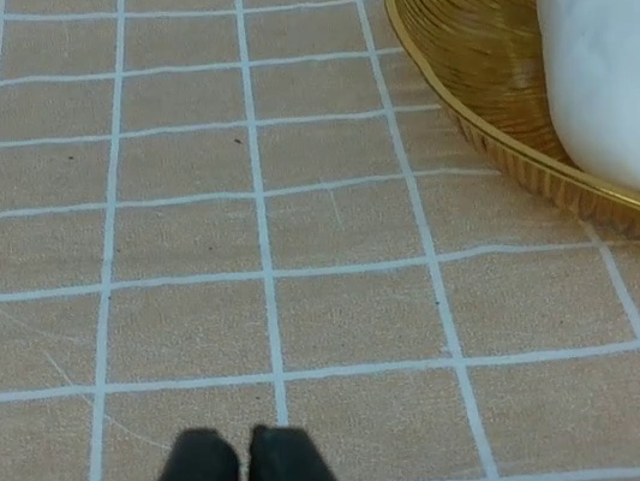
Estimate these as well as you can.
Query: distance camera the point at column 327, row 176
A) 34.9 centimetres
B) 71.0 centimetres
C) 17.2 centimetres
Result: A
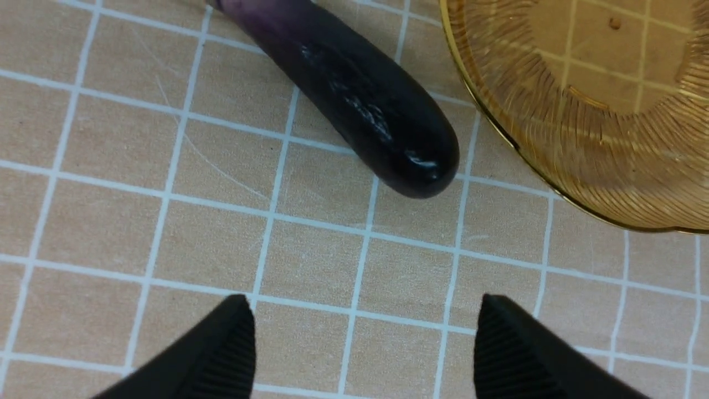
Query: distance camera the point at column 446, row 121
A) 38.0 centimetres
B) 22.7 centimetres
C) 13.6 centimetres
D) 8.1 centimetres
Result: B
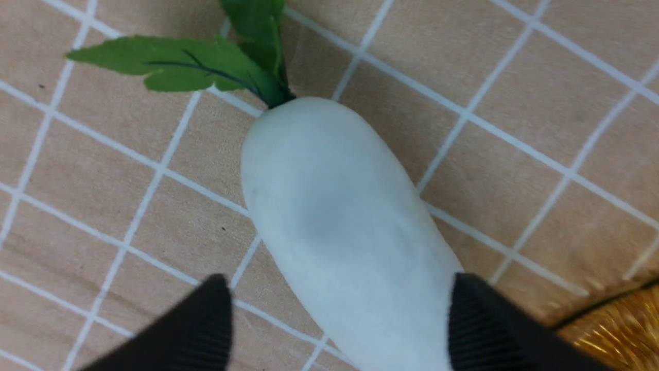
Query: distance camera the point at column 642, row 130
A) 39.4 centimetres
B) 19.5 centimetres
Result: B
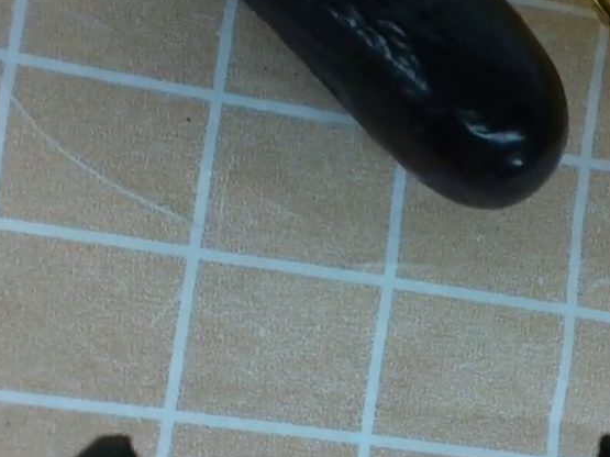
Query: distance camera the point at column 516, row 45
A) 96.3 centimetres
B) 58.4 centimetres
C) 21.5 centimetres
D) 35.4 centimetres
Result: C
